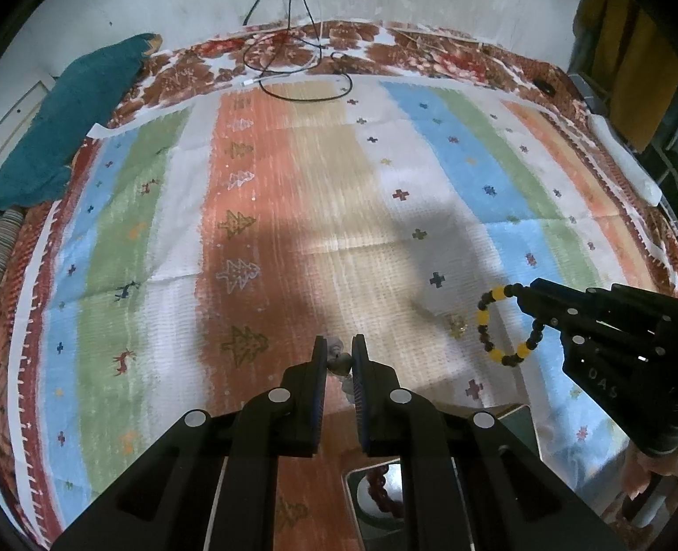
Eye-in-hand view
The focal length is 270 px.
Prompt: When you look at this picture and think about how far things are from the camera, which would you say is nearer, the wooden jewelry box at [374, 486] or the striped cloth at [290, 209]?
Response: wooden jewelry box

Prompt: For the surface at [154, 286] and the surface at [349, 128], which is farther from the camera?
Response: surface at [349, 128]

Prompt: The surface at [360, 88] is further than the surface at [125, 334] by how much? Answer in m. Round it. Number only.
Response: 0.23

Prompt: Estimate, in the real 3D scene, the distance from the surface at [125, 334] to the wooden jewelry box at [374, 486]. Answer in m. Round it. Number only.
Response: 0.27

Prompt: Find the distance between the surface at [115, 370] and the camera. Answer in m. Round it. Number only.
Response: 0.19

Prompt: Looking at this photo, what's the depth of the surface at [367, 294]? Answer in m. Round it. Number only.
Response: 0.25

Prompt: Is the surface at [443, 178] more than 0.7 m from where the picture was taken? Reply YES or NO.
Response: NO

